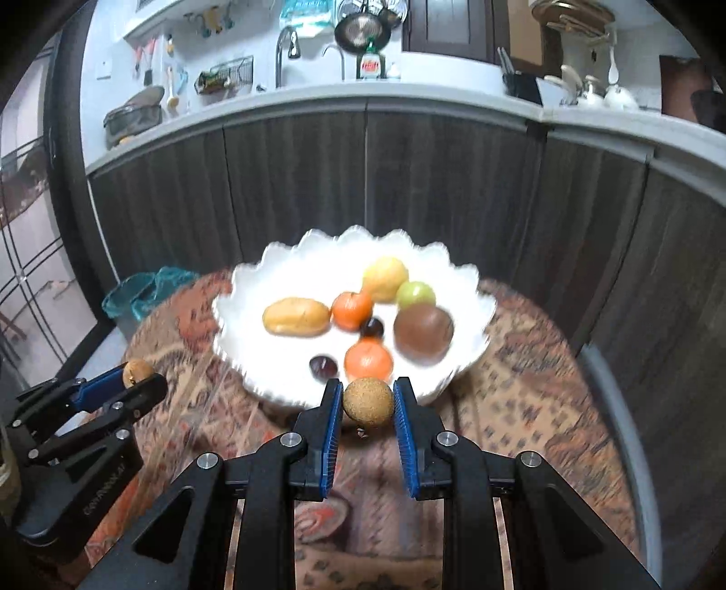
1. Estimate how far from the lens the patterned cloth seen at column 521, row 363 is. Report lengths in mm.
279
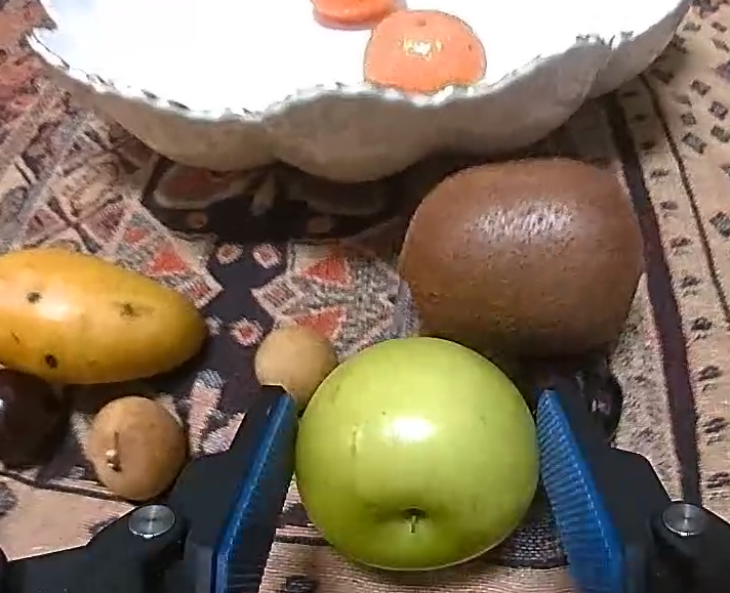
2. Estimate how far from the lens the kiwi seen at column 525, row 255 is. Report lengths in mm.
139
